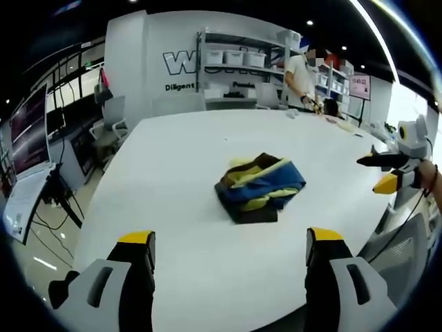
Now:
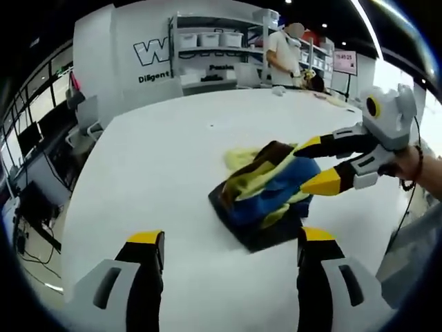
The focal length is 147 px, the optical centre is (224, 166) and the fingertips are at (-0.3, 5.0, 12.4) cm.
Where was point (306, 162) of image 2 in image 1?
[289, 171]
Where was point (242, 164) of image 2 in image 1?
[237, 165]
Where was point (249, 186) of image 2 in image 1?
[241, 179]
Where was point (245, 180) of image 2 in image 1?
[239, 175]
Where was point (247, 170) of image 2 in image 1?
[241, 169]
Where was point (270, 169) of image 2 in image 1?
[258, 171]
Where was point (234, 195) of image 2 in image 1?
[230, 184]
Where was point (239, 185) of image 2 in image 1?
[235, 178]
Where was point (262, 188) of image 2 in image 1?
[249, 182]
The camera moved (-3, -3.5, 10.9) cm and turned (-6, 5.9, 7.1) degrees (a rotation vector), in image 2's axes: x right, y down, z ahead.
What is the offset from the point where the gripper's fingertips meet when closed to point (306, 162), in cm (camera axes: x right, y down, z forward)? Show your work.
Match in image 1: (289, 171)
Lens distortion: too large to triangulate
Estimated depth: about 24.7 cm
Right of the camera: about 15.7 cm
Down from the camera: about -0.6 cm
Offset = (right, down, depth) - fingertips = (15.7, -0.6, 24.7) - (-0.3, 5.0, 12.4) = (16.0, -5.6, 12.3) cm
Between the fingers? no
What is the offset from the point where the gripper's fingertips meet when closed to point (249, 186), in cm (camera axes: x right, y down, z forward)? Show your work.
Match in image 1: (241, 179)
Lens distortion: small
Corrected for the turn = (241, 179) rotated by (6, -5.9, -7.1) degrees = (226, 162)
Disparity in y = 162 - 186 = -24 px
Pixels from centre = 162 - 166 = -4 px
Depth = (focal length * move down - pixels from centre * move ahead) / disparity = (147 * (-3.5) - (-4) * 10.9) / (-24) = (-514.5 - (-43.6)) / (-24) = -470.9 / (-24) = 19.6 cm
Right of the camera = (x - centre x) * depth / focal length = (249 - 224) * 19.6 / 147 = 3.3 cm
Down from the camera = (y - centre y) * depth / focal length = (186 - 166) * 19.6 / 147 = 2.7 cm
Offset = (right, down, depth) - fingertips = (3.3, 2.7, 19.6) - (-0.3, 5.0, 12.4) = (3.6, -2.3, 7.2) cm
Between the fingers? no
